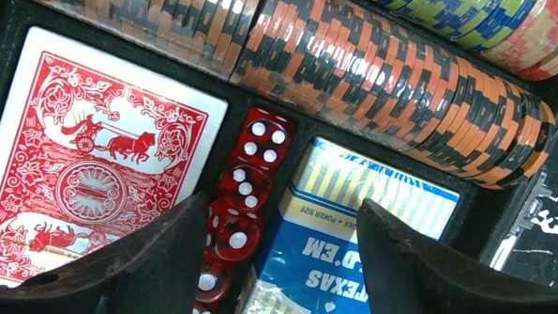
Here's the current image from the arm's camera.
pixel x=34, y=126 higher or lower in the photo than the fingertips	higher
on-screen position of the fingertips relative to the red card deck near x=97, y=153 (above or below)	below
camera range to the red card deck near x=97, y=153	0.134 m
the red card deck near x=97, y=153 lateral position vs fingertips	left by 0.060 m
